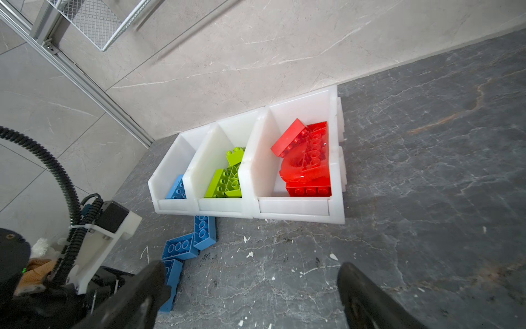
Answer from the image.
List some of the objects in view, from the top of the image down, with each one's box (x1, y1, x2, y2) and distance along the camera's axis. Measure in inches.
- white plastic bin: [239, 86, 346, 223]; 13.6 in
- white plastic bin: [183, 108, 264, 218]; 15.7 in
- red toy brick: [271, 118, 308, 158]; 11.4 in
- red toy brick: [280, 122, 330, 187]; 10.0 in
- white plastic bin: [148, 124, 212, 215]; 17.0 in
- green toy brick: [227, 147, 245, 167]; 13.1 in
- green toy brick: [225, 163, 242, 197]; 12.5 in
- green toy brick: [205, 169, 230, 198]; 13.3 in
- blue toy brick: [165, 175, 186, 199]; 15.8 in
- red toy brick: [286, 177, 331, 197]; 9.4 in
- blue toy brick: [193, 216, 217, 251]; 11.8 in
- blue toy brick: [162, 233, 199, 261]; 12.1 in

